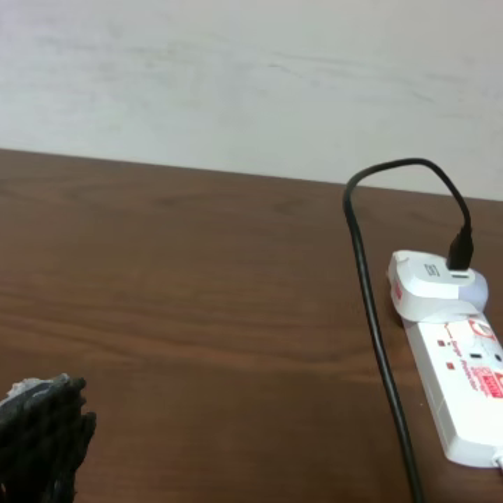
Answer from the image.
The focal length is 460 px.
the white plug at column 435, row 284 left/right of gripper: Right.
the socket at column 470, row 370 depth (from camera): 310 millimeters.
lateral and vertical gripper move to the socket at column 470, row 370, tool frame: Right 117 millimeters, down 134 millimeters.
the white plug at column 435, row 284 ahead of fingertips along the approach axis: 232 millimeters.
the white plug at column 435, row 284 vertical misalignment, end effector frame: Down 97 millimeters.
